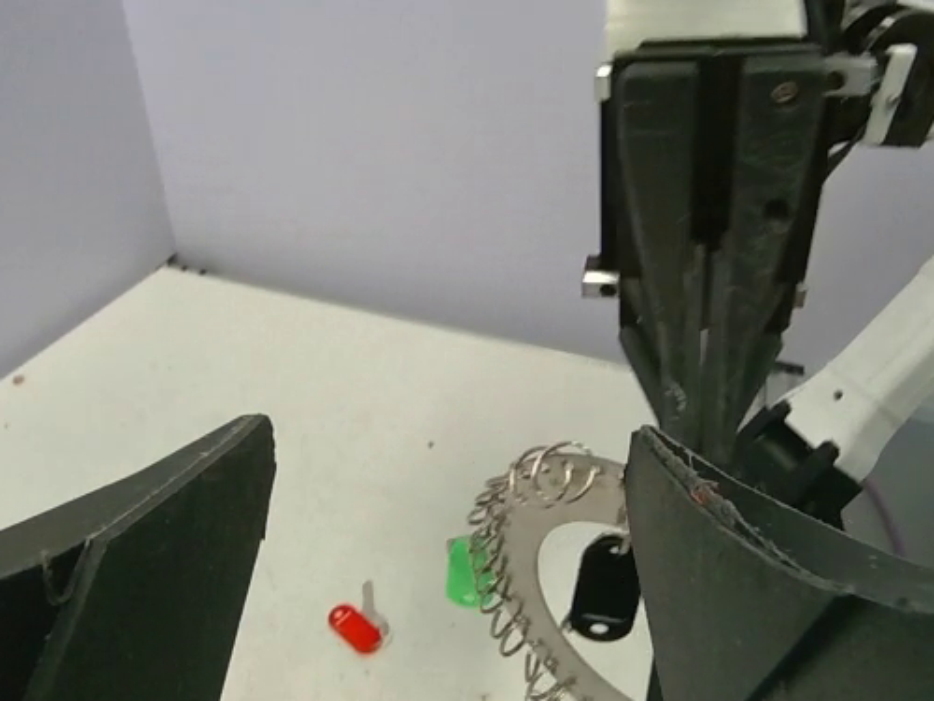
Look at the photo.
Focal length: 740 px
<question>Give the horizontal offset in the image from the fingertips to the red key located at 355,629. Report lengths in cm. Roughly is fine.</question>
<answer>Left 8 cm</answer>
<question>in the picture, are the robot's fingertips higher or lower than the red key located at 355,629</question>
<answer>Higher</answer>
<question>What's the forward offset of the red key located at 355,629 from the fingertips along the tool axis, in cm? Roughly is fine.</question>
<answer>10 cm</answer>
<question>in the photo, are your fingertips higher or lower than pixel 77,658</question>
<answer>Higher</answer>
